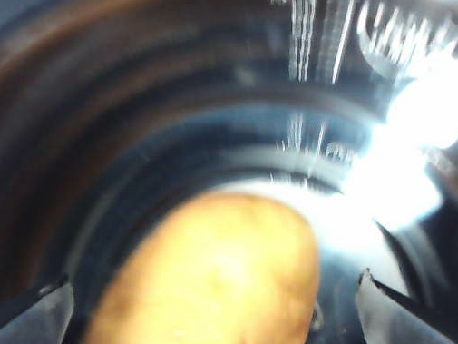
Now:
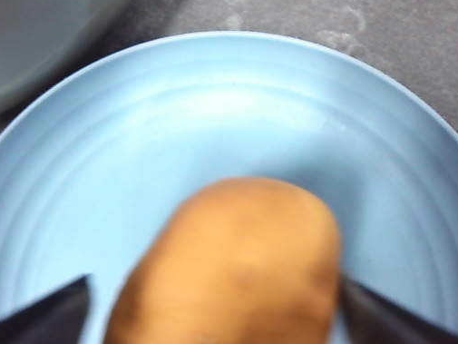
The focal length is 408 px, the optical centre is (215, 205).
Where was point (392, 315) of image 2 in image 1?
on the gripper
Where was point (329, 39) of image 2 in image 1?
out of view
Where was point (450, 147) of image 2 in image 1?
out of view
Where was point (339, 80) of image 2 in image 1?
out of view
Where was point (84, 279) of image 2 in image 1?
on the gripper
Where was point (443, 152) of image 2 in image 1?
out of view
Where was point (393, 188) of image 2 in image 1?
out of view
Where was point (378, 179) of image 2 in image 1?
out of view
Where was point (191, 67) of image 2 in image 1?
out of view
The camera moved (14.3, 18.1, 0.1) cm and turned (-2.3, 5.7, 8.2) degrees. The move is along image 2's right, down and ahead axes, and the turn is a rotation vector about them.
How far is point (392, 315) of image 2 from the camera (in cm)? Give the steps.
In image 1: it moves with the camera, so can't triangulate
Estimated depth ≈ 10.3 cm
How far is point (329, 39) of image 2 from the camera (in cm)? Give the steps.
In image 1: out of view, so can't triangulate
Estimated depth ≈ 17.7 cm
